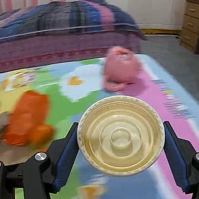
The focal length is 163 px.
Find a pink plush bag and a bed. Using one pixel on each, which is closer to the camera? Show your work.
Pink plush bag: pixel (120, 70), depth ≈ 34.3 cm
Bed: pixel (36, 36), depth ≈ 93.2 cm
Compare the depths: 34.3 < 93.2
Closer: pink plush bag
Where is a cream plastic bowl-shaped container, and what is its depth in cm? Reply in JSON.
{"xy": [120, 134], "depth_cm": 11.2}
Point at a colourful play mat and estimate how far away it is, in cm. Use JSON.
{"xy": [146, 193], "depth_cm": 17.1}
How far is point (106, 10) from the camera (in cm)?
113.8
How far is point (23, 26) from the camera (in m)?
0.923
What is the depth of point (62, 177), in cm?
6.8
